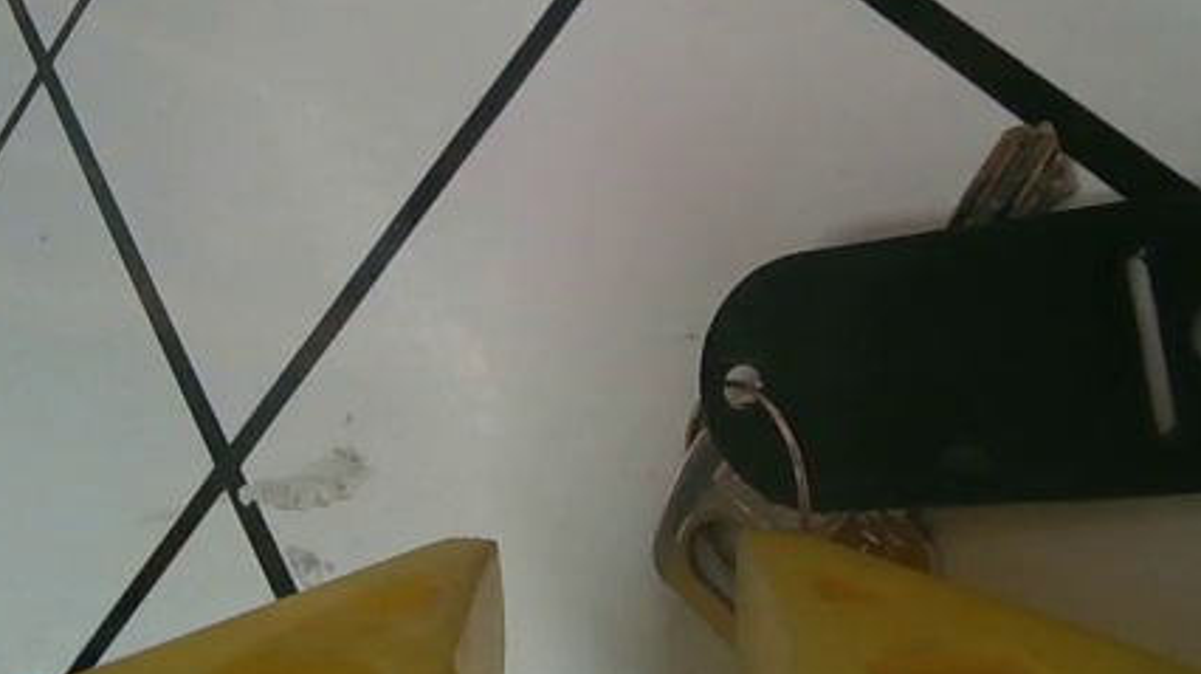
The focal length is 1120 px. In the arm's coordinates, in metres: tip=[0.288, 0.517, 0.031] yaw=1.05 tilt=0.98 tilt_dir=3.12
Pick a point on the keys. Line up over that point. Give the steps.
Keys: at (714, 514)
Where the gripper would land: (700, 591)
Gap right in the picture ≈ 0.002 m
Gap up in the picture ≈ 0.007 m
Picture right, in the arm's axes = (cos(yaw), sin(yaw)) = (cos(1.05), sin(1.05)) = (0.498, 0.867)
Picture up, in the arm's axes = (-sin(yaw), cos(yaw)) = (-0.867, 0.498)
Move = gap right * picture right + gap up * picture up = 0.002 * (0.498, 0.867) + 0.007 * (-0.867, 0.498) = (-0.005, 0.005) m
Target = tip + move = (0.288, 0.517) + (-0.005, 0.005) = (0.283, 0.522) m
Distance to move = sqrt((-0.005)^2 + 0.005^2) = 0.007 m
Lined up already (within 0.02 m)? 0.007 < 0.02, so yes
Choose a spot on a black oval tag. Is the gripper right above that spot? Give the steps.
Black oval tag: at (1021, 353)
Where the gripper would land: (700, 591)
Gap right in the picture ≈ 0.033 m
Gap up in the picture ≈ 0.018 m
Picture right, in the arm's axes = (cos(yaw), sin(yaw)) = (cos(1.05), sin(1.05)) = (0.498, 0.867)
Picture up, in the arm's axes = (-sin(yaw), cos(yaw)) = (-0.867, 0.498)
Move = gap right * picture right + gap up * picture up = 0.033 * (0.498, 0.867) + 0.018 * (-0.867, 0.498) = (0.001, 0.038) m
Target = tip + move = (0.288, 0.517) + (0.001, 0.038) = (0.289, 0.555) m
Distance to move = sqrt(0.001^2 + 0.038^2) = 0.038 m
Lined up (within 0.02 m)? 0.038 >= 0.02, so no
